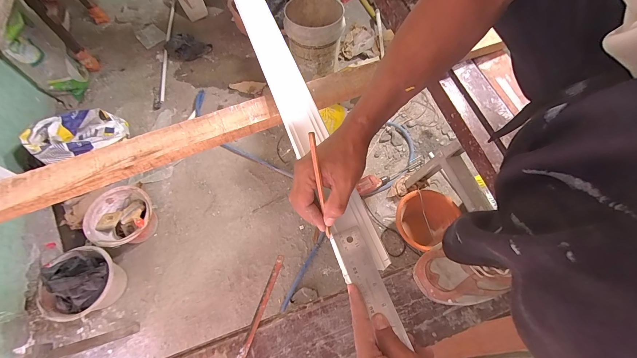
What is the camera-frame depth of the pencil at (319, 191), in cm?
34.0
